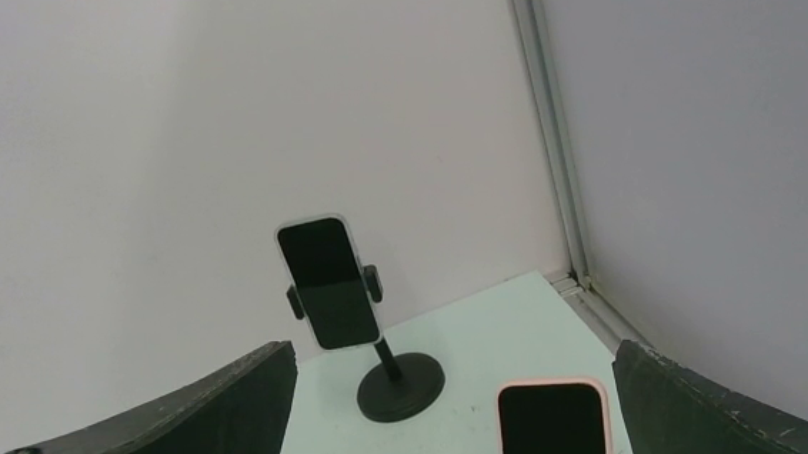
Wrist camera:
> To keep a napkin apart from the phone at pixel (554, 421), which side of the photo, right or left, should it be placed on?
Left.
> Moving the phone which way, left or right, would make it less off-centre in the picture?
Left.
